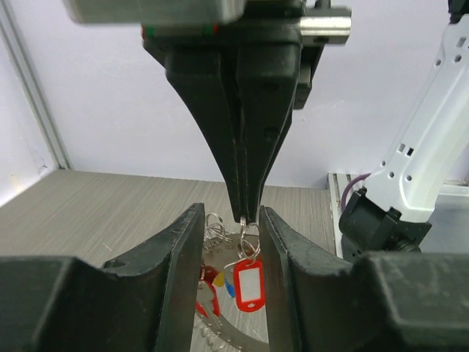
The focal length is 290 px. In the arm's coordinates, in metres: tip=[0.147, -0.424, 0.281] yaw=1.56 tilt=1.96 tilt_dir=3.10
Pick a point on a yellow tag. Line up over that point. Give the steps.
Yellow tag: pixel (217, 280)
Going straight down, the gripper lands at: (230, 209)
Offset right in the image ~ -0.016 m
Offset up in the image ~ 0.022 m (measured in the arm's xy plane; from this camera angle, the point appears below the landing spot)
Image right, in the arm's axes = (cos(yaw), sin(yaw)) = (cos(1.56), sin(1.56)) = (0.011, 1.000)
Image up, in the arm's axes = (-sin(yaw), cos(yaw)) = (-1.000, 0.011)
Move = offset right * image right + offset up * image up = -0.016 * (0.011, 1.000) + 0.022 * (-1.000, 0.011) = (-0.022, -0.016) m
New position = tip + move = (0.147, -0.424) + (-0.022, -0.016) = (0.125, -0.440) m
Distance to move = sqrt((-0.022)**2 + (-0.016)**2) = 0.027 m
Lined up before moving (within 0.02 m)? 0.027 >= 0.02, so no
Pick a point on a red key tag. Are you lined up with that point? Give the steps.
Red key tag: pixel (248, 271)
Going straight down, the gripper lands at: (230, 209)
Offset right in the image ~ 0.007 m
Offset up in the image ~ 0.018 m (measured in the arm's xy plane; from this camera angle, the point appears below the landing spot)
Image right, in the arm's axes = (cos(yaw), sin(yaw)) = (cos(1.56), sin(1.56)) = (0.011, 1.000)
Image up, in the arm's axes = (-sin(yaw), cos(yaw)) = (-1.000, 0.011)
Move = offset right * image right + offset up * image up = 0.007 * (0.011, 1.000) + 0.018 * (-1.000, 0.011) = (-0.018, 0.007) m
New position = tip + move = (0.147, -0.424) + (-0.018, 0.007) = (0.129, -0.417) m
Distance to move = sqrt((-0.018)**2 + 0.007**2) = 0.019 m
Lined up (within 0.02 m)? 0.019 < 0.02, so yes
